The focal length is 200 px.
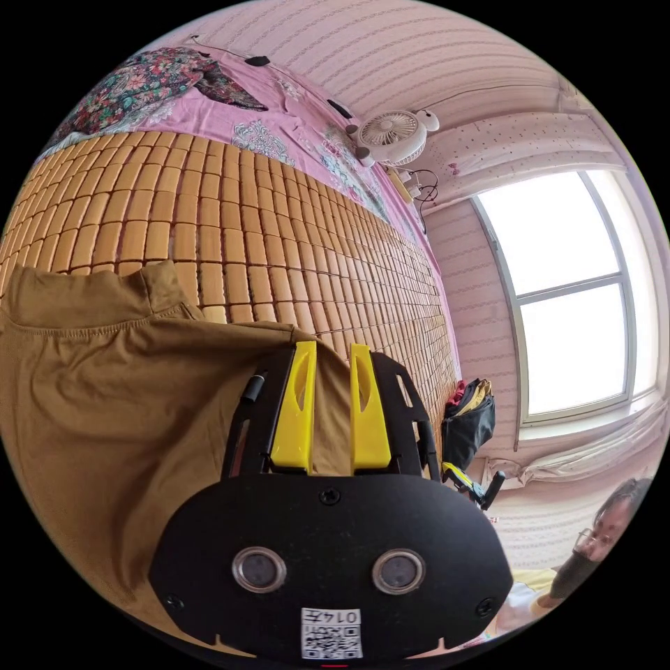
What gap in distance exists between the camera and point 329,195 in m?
0.347

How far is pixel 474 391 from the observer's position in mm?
757

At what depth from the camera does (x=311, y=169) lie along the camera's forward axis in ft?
1.057

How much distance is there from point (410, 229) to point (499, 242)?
1205 mm

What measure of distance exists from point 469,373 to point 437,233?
1.282m

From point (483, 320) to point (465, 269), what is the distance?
0.461 metres

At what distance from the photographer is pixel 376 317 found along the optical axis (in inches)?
15.19

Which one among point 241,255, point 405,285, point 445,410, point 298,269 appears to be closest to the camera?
point 241,255

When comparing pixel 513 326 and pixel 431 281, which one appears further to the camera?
pixel 513 326

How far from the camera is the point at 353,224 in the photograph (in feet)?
1.290

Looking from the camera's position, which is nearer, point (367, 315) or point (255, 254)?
point (255, 254)

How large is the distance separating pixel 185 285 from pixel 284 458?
179 mm

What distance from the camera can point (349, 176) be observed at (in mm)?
440

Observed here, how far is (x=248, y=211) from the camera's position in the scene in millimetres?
205

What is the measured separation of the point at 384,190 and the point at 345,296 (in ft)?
2.142

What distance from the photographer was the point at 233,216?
0.623 ft

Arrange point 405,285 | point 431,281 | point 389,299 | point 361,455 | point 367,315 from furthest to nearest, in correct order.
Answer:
point 431,281, point 405,285, point 389,299, point 367,315, point 361,455

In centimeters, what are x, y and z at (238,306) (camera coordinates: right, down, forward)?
(-10.5, -3.8, 18.8)

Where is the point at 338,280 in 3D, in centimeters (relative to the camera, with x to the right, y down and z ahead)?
(0.0, -10.4, 31.8)

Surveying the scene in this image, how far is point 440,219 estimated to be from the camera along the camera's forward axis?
1.415 meters

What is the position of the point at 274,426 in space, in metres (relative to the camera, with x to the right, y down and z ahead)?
(-0.025, 0.033, 0.071)

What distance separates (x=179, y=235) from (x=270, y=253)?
112mm

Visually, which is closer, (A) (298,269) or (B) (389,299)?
(A) (298,269)
